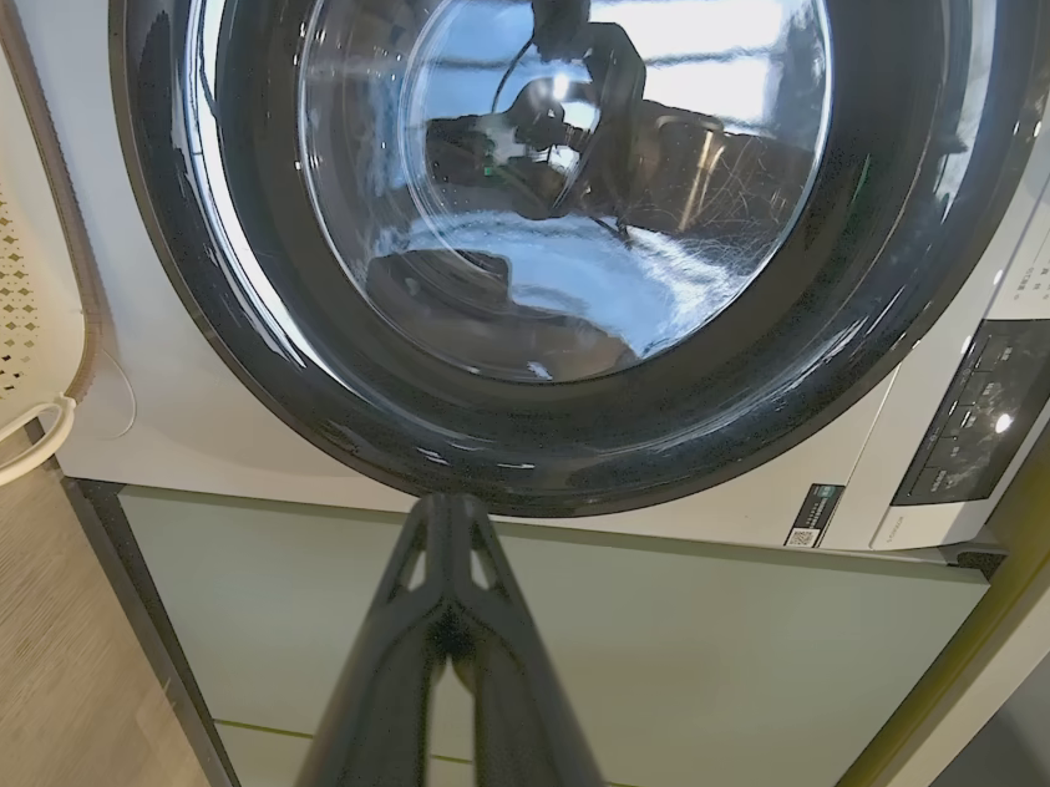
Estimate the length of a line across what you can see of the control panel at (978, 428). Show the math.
True size: about 14.5 cm
Endpoints: (938, 503), (1037, 319)
Apparent size = sqrt((1037 - 938)^2 + (503 - 319)^2) = 209 px
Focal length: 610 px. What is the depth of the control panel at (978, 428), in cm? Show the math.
Depth = focal length * true size / apparent size = 610 * 14.5 / 209 = 42.3 cm
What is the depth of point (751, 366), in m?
0.389
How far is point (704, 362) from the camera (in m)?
0.402
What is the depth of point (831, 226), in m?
0.346
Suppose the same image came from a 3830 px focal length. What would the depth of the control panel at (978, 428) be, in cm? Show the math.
Depth = focal length * true size / apparent size = 3830 * 14.5 / 209 = 265.7 cm
